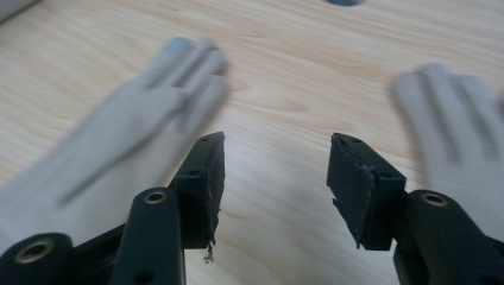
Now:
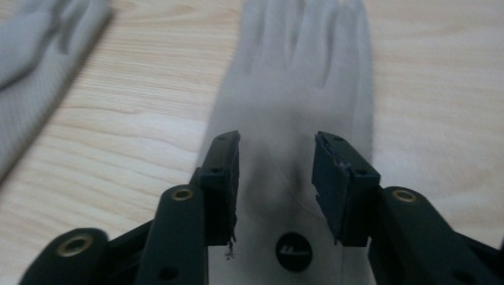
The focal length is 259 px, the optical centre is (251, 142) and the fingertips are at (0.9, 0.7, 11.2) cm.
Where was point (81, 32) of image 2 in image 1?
[199, 112]
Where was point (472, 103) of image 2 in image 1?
out of view
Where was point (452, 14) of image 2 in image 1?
out of view
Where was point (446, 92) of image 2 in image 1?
out of view
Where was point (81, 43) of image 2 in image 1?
[197, 123]
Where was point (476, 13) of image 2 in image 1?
out of view
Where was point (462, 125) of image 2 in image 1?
out of view
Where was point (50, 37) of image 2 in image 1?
[174, 115]
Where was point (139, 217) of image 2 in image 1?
out of view
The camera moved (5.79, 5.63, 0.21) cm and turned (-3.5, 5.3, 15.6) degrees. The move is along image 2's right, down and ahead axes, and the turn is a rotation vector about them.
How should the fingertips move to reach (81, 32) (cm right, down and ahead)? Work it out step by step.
Match in image 1: (199, 112)
Lens distortion: small
Corrected for the turn = (199, 112) rotated by (3.5, -5.3, -15.6) degrees = (165, 114)
Shift in x = 165 - 81 = 84 px
Pixels from centre = 165 - 251 = -86 px
Depth = (focal length * move right - pixels from centre * move ahead) / shift = (259 * 5.79 - (-86) * 0.21) / 84 = (1499.61 - (-18.06)) / 84 = 1517.67 / 84 = 18.1 cm
Right of the camera = (x - centre x) * depth / focal length = (81 - 251) * 18.1 / 259 = -11.9 cm
Down from the camera = (y - centre y) * depth / focal length = (32 - 142) * 18.1 / 259 = -7.7 cm
Offset = (right, down, depth) - fingertips = (-11.9, -7.7, 18.1) - (0.9, 0.7, 11.2) = (-12.8, -8.4, 6.9) cm
Between the fingers? no
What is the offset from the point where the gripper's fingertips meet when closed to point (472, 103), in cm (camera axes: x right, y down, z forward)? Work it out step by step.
Match in image 1: out of view, so can't triangulate
Depth ~ 13.7 cm
Right of the camera = (x - centre x) * depth / focal length = (472 - 251) * 13.7 / 259 = 11.7 cm
Down from the camera = (y - centre y) * depth / focal length = (103 - 142) * 13.7 / 259 = -2.1 cm
Offset = (right, down, depth) - fingertips = (11.7, -2.1, 13.7) - (0.9, 0.7, 11.2) = (10.8, -2.8, 2.5) cm
Between the fingers? no
